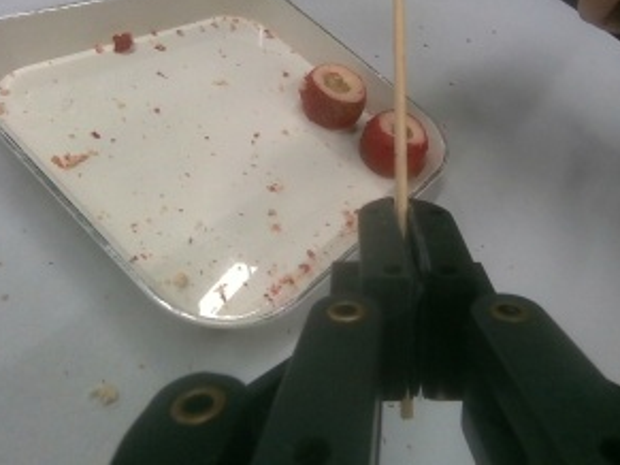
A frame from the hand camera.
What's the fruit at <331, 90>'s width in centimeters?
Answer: 2.9 centimeters.
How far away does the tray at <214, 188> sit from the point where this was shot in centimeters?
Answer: 17.3 centimeters.
